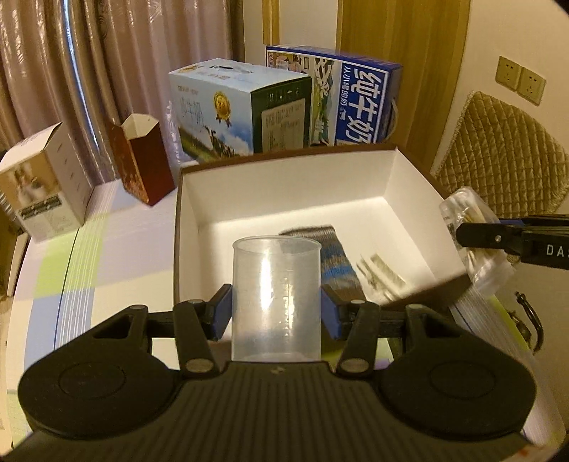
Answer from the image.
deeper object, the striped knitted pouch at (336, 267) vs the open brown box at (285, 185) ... the open brown box
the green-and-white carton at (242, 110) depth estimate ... 34.7 cm
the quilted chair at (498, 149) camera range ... 55.1 cm
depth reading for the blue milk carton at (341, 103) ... 46.0 cm
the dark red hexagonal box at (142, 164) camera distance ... 39.7 cm
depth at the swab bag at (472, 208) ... 16.8 cm
